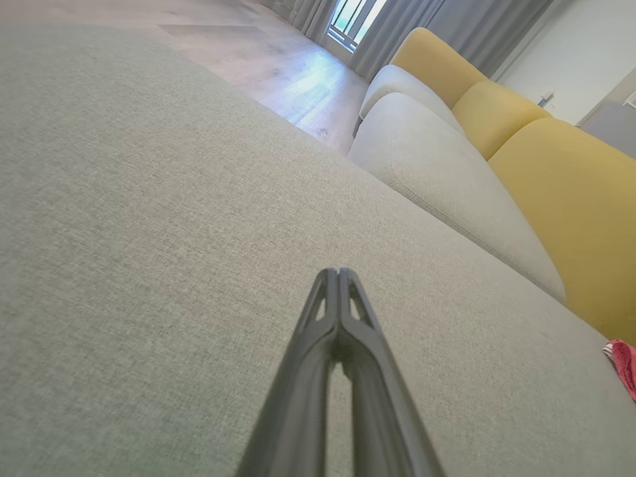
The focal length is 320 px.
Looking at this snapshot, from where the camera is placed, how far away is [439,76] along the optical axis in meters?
2.435

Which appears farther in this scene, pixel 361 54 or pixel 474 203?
pixel 361 54

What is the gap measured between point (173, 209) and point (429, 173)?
1.933 feet

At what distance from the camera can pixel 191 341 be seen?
0.155 meters

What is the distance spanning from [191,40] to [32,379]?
5.782ft

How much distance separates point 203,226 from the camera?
0.667 ft

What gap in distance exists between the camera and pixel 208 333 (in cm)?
16.1

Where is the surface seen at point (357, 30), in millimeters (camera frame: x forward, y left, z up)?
(3296, -400, 2107)

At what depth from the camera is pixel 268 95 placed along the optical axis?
5.072ft

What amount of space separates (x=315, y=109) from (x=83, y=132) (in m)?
1.702

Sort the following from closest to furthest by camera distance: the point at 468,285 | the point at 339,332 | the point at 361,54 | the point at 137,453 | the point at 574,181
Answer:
the point at 339,332
the point at 137,453
the point at 468,285
the point at 574,181
the point at 361,54

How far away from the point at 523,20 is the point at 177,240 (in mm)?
3869

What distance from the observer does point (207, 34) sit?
1.686 metres

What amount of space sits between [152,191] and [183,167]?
0.035 m

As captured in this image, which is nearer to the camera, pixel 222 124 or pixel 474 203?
pixel 222 124

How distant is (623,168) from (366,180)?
0.937 metres

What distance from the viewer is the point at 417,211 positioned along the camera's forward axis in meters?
0.426

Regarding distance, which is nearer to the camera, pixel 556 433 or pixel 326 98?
pixel 556 433

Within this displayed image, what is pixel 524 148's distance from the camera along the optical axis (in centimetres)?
133.1

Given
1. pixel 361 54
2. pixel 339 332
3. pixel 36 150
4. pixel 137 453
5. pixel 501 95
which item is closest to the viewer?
pixel 339 332

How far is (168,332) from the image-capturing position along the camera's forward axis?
152 millimetres

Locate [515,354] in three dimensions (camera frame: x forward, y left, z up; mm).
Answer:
(279, -180, -106)

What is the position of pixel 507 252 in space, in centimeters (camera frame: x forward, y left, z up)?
(65.8, -40.1, -2.8)
